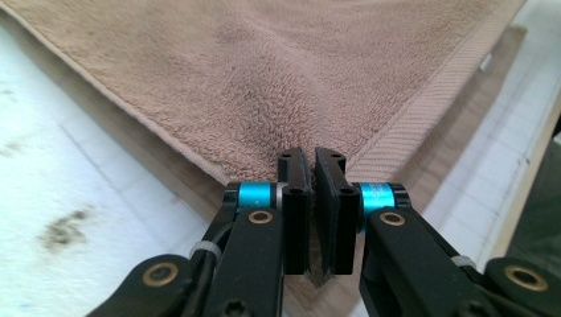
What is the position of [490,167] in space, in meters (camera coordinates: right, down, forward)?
(0.135, 0.005, 0.184)

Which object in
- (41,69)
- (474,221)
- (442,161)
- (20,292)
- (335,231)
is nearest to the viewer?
(335,231)

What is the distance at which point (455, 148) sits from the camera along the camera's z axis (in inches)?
7.55

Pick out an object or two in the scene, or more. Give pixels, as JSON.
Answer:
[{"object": "towel", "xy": [278, 60]}]

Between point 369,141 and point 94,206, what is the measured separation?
0.153m

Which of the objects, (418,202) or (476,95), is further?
(476,95)

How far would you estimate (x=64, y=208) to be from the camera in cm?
15.0

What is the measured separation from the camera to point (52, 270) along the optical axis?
0.132 meters

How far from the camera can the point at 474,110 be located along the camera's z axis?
21.5cm

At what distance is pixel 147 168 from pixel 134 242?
0.145 feet

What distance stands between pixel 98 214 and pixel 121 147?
0.045 metres

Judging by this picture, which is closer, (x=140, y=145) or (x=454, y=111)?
(x=140, y=145)

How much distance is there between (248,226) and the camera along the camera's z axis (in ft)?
0.224

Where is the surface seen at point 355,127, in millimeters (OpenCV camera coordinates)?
(43, -18, 168)

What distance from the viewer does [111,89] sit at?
0.181 m

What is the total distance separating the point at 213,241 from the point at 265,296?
0.025 metres

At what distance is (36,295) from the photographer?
0.125 meters

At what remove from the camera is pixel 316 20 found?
24.1 cm
